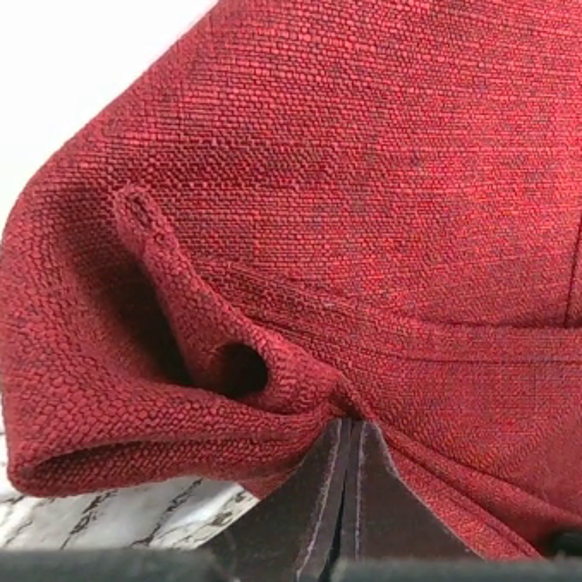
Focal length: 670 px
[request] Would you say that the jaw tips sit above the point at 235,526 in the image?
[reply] Yes.
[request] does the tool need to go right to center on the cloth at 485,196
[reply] Yes
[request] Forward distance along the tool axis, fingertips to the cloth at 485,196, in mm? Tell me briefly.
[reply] 49 millimeters more.
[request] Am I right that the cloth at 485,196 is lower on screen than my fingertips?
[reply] No.
